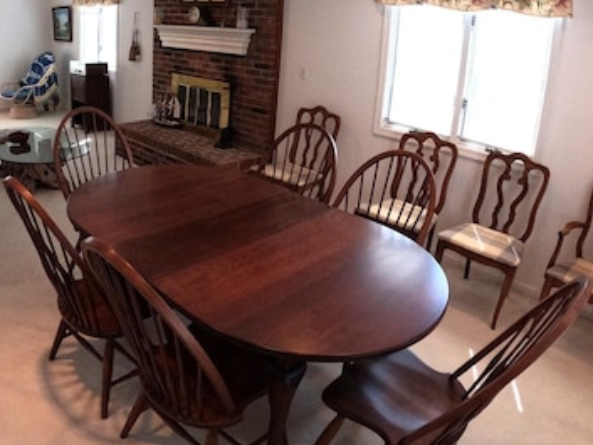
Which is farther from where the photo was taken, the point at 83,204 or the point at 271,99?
the point at 271,99

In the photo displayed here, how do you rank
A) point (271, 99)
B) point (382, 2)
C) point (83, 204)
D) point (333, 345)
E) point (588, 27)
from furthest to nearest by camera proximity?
point (271, 99)
point (382, 2)
point (588, 27)
point (83, 204)
point (333, 345)

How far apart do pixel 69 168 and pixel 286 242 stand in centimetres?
307

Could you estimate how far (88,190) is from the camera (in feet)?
8.18

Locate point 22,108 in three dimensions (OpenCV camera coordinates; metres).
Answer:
(-4.15, -1.72, 7.59)

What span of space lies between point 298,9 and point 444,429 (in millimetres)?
3469

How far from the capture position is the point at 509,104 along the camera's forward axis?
361 centimetres

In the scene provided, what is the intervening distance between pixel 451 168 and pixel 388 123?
0.69m

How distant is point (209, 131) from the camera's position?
4.88 metres

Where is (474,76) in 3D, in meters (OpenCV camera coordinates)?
(1.13, -0.96, 3.69)

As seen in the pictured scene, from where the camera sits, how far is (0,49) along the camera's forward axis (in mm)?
7763

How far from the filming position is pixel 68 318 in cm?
209

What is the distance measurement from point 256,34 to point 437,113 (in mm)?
1669

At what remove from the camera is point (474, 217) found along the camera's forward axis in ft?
12.0

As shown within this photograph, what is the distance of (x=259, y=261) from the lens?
6.60ft

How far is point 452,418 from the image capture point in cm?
162

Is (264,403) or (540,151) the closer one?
(264,403)

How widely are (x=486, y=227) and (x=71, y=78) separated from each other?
603 cm

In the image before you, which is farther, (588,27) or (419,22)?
(419,22)

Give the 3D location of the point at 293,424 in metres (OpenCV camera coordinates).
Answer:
(-0.03, 0.80, 2.34)

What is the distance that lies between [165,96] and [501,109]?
3290 millimetres

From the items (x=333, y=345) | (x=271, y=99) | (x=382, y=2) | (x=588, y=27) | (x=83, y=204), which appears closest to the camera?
(x=333, y=345)

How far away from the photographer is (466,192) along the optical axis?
3.81m
